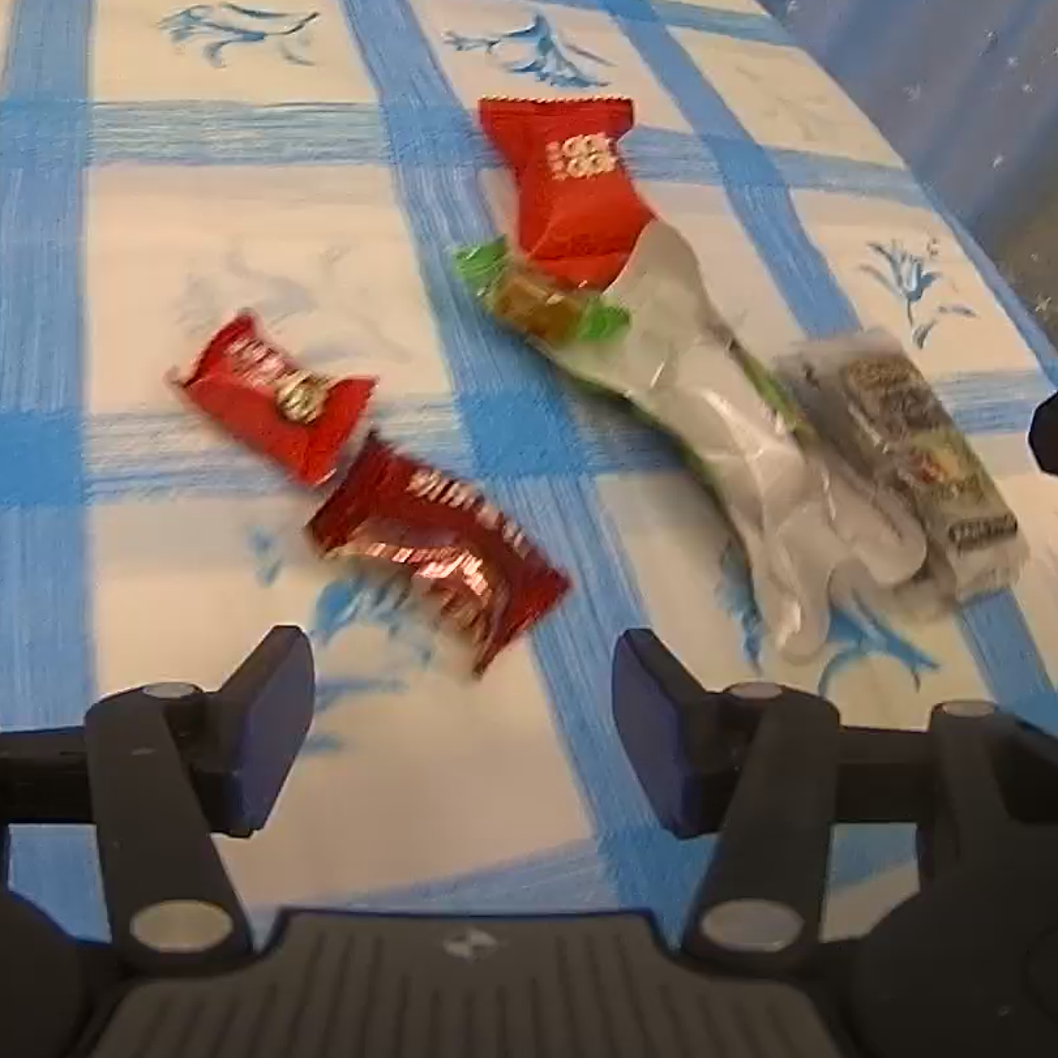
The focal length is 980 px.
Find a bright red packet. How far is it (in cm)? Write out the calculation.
Location: (243, 384)
Edges: (200, 356), (349, 436)
Apparent size = sqrt((349 - 200)^2 + (436 - 356)^2) = 169 px
Physical size: about 3.7 cm
Depth = focal length * physical size / apparent size = 980 * 3.7 / 169 = 21.5 cm
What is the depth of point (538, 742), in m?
0.187
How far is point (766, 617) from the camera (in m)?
0.218
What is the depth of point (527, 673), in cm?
19.7
